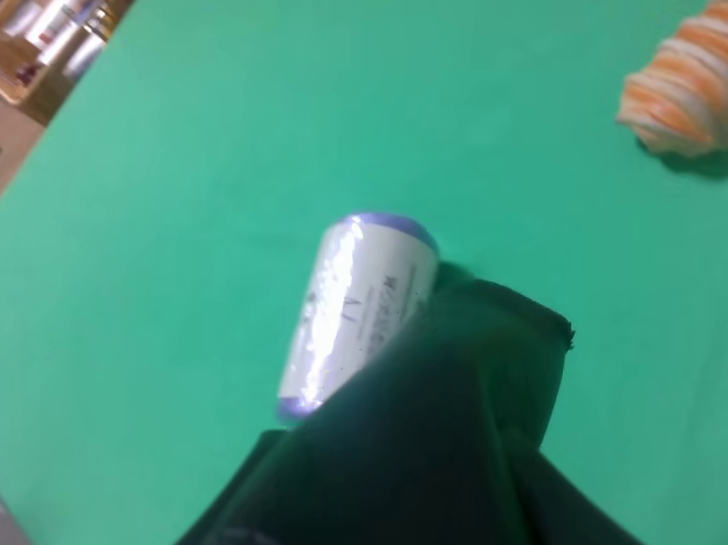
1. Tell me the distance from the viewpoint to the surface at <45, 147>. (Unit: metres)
Approximately 0.721m.
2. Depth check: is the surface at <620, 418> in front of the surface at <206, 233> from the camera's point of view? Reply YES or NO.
YES
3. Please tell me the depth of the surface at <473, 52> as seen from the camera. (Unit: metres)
0.472m.
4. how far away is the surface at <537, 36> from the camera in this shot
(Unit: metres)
Roughly 0.449m.
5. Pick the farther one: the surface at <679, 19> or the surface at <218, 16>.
The surface at <218, 16> is more distant.
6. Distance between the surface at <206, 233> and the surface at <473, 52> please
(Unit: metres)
~0.228m
